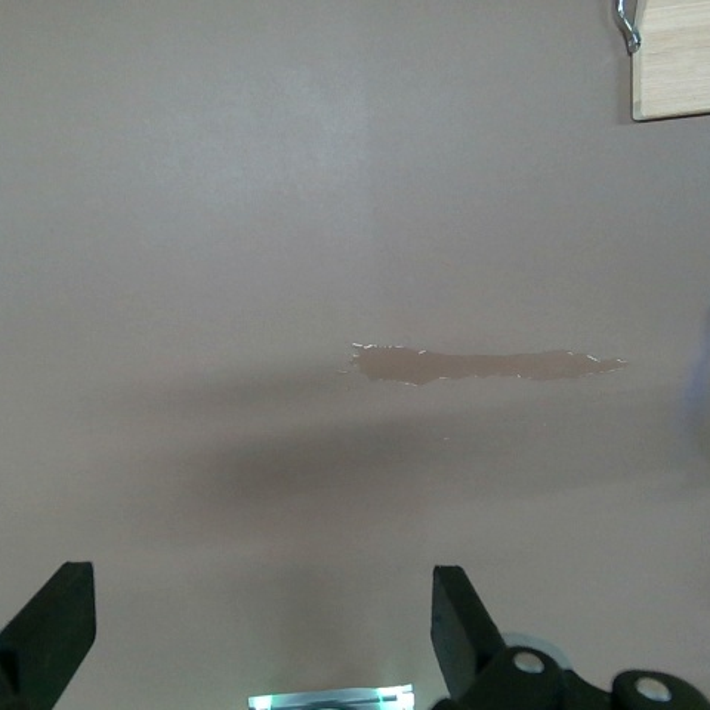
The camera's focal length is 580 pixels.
- Say the move that gets the fingers lined up with the tan stain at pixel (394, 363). Roughly is fine. Answer in a sentence.
- Slide 10 centimetres right and 2 centimetres up.
- Determine if the end effector, advanced 30 centimetres along its pointing direction, would still be short of the tan stain.
- yep
